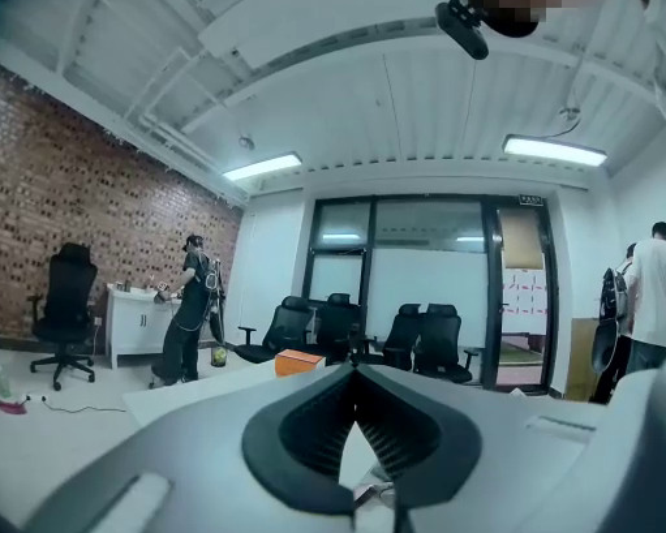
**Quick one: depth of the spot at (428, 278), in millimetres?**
2300 millimetres.

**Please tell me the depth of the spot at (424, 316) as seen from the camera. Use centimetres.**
199 centimetres.

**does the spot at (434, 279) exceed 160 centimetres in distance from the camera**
Yes.

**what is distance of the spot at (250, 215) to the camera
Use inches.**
129 inches.

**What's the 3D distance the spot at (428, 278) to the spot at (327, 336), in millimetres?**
1457 millimetres.

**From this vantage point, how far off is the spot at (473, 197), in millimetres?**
2236 millimetres.

